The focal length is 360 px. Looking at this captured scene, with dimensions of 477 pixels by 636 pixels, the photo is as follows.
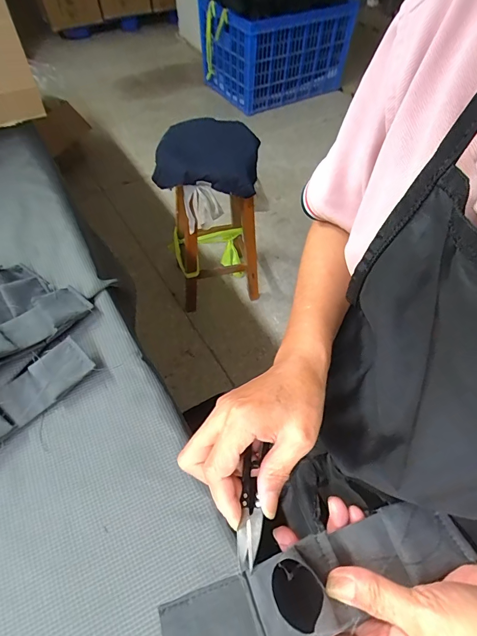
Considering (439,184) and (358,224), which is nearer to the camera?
(439,184)

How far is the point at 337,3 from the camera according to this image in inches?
78.72

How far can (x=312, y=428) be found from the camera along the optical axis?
0.24 meters

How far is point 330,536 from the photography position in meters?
0.24

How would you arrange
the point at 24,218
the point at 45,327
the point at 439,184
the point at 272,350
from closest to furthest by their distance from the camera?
the point at 439,184
the point at 45,327
the point at 24,218
the point at 272,350

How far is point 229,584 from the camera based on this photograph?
0.705ft

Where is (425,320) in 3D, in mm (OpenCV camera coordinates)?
(96, 1, 186)

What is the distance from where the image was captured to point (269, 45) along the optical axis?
182.2 cm

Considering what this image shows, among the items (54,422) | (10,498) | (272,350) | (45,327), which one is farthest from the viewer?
(272,350)

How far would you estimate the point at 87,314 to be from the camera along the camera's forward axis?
17.36 inches

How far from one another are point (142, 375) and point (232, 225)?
109.5 cm

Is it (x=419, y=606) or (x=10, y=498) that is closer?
(x=419, y=606)

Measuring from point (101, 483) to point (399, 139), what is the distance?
36.9cm

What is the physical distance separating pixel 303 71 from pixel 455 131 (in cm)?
236.7

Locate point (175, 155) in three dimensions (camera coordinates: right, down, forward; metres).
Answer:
(-0.165, -0.427, 0.959)

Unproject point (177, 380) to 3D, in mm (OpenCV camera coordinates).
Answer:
(-212, 220, 1279)

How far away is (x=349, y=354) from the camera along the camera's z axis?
1.067ft

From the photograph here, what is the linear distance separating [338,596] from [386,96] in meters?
0.31

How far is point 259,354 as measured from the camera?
4.317 feet

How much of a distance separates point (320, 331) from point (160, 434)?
7.64 inches

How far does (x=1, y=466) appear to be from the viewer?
0.35 metres

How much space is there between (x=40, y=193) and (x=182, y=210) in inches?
25.49

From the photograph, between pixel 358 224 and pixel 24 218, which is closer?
pixel 358 224
